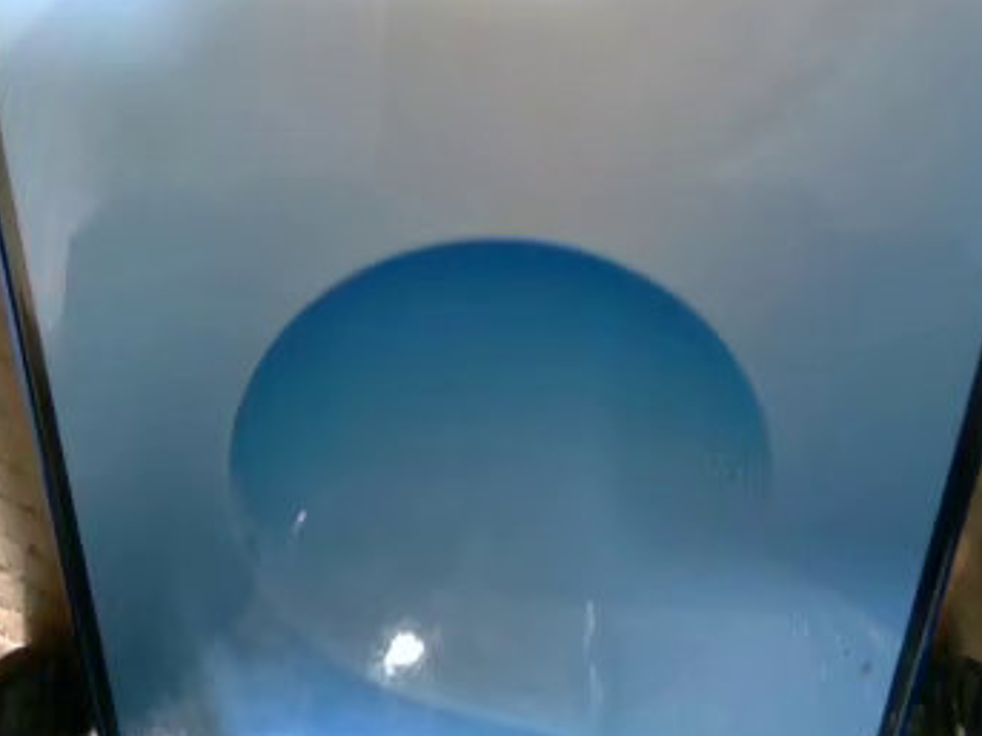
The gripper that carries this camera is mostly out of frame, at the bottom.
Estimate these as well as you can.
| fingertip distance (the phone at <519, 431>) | 0.037 m |
